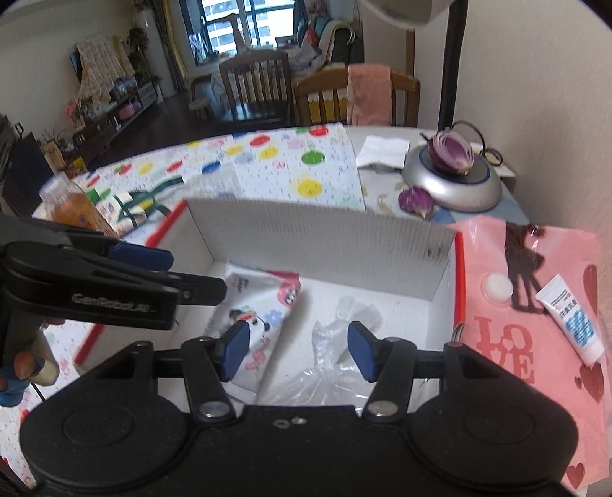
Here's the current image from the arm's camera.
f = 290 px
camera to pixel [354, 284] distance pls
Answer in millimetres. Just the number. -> 300
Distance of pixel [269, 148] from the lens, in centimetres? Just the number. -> 52.3
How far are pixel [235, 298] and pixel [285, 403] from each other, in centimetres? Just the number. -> 11.4
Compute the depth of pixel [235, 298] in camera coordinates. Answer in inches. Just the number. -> 11.0
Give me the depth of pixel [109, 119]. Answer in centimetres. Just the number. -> 261.1
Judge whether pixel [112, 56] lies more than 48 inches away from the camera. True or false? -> true
